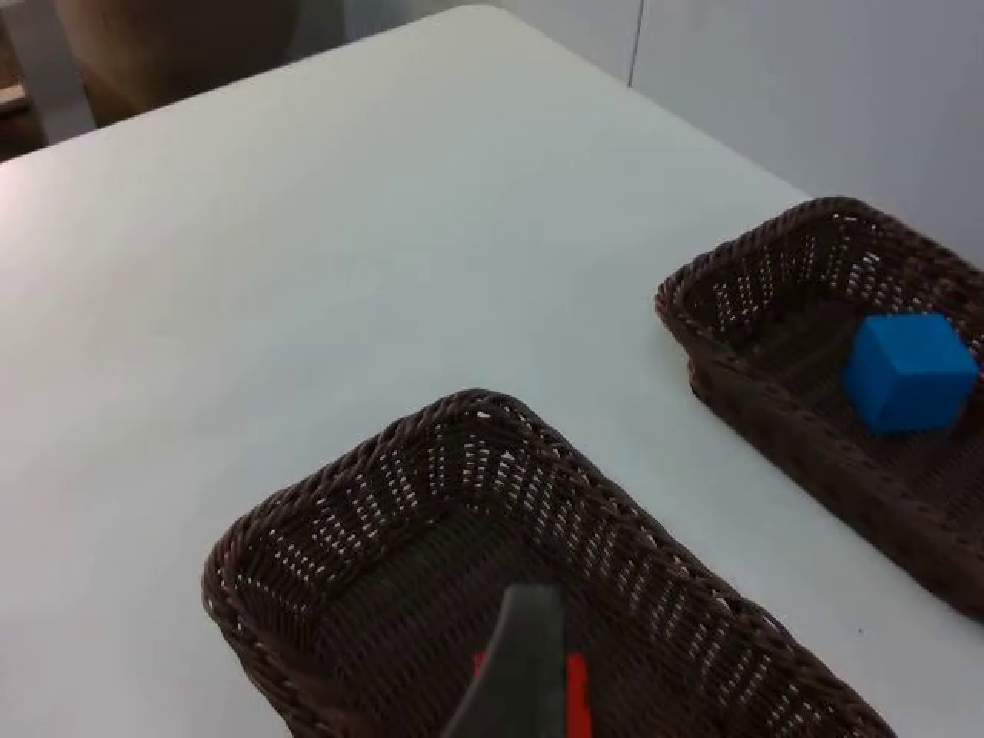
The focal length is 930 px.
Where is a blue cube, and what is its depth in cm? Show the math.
Pixel: (910, 375)
Opposite edges: (908, 316), (913, 431)
Apparent span = √((913 − 908)² + (431 − 316)²) = 115 px
Physical span ≈ 6.8 cm
Depth = focal length × physical span ÷ apparent span = 930 × 6.8 ÷ 115 = 55.0 cm
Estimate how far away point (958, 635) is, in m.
0.495
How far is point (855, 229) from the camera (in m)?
0.626
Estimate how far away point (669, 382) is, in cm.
61.3
